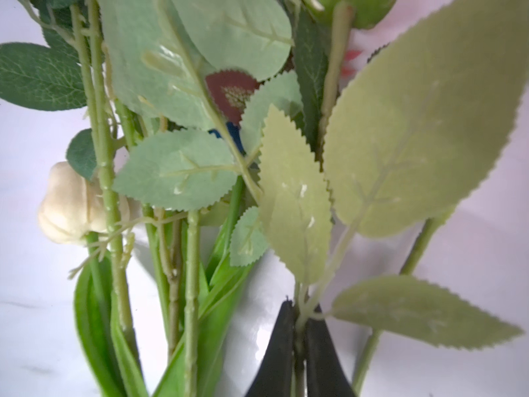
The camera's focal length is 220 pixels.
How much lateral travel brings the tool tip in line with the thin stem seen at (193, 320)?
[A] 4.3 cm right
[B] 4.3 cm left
B
